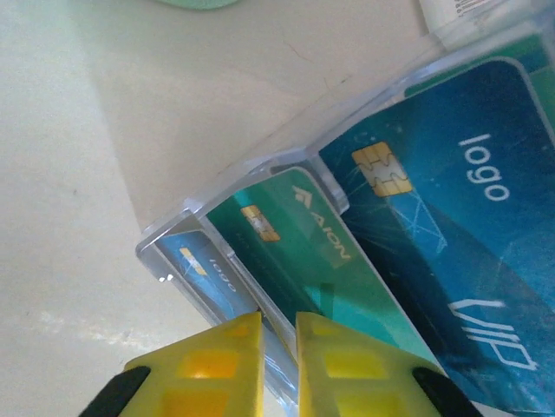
the depth at point (x=296, y=226)?
76 millimeters
the depth at point (x=220, y=141)?
125 millimeters
the depth at point (x=191, y=310)?
135 millimeters
the depth at point (x=159, y=305)?
133 millimeters
